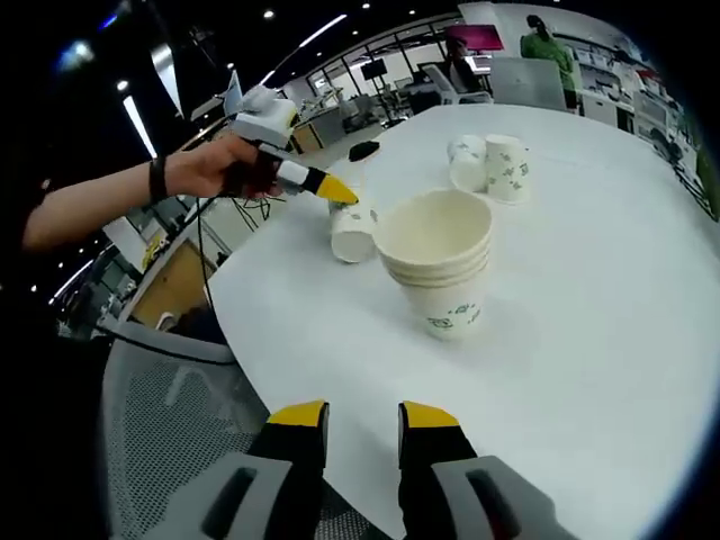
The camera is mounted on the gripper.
Depth-wise, of pixel (399, 109) and pixel (324, 349), the nearer is pixel (324, 349).
In camera coordinates, pixel (306, 385) has a depth of 208 mm.
The camera sees pixel (464, 127) at a depth of 514 mm.
